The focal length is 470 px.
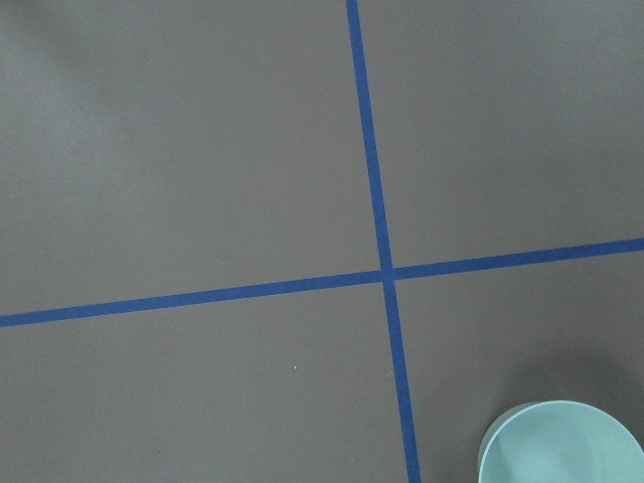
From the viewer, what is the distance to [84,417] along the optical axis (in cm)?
40.4

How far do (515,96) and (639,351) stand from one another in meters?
0.237

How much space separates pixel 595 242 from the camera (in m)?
0.391

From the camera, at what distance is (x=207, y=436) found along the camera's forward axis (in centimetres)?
39.5

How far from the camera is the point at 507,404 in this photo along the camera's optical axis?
0.383 m

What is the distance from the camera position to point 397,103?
41.5cm

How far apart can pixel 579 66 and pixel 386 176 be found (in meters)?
0.194

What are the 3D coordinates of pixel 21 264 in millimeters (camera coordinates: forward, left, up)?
(421, 272, -19)

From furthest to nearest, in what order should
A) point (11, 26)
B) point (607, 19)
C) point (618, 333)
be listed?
point (11, 26) > point (607, 19) > point (618, 333)

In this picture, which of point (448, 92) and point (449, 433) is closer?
point (449, 433)

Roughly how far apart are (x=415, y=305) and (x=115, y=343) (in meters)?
0.262

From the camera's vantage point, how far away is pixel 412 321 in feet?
1.293

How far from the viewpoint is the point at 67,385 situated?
40.7cm

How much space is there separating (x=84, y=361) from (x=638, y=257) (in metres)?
0.481

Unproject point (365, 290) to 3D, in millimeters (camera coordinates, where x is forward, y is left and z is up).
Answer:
(399, -37, -40)

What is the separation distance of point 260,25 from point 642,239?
1.255 ft

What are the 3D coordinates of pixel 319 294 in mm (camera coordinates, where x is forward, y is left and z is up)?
(402, 2, -44)

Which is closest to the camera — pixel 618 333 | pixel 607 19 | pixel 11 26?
pixel 618 333

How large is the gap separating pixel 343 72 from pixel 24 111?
0.301 m

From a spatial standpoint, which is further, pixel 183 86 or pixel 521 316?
pixel 183 86

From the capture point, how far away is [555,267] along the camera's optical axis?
391 mm

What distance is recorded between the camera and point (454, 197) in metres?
0.403

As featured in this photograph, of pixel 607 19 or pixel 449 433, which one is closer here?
pixel 449 433
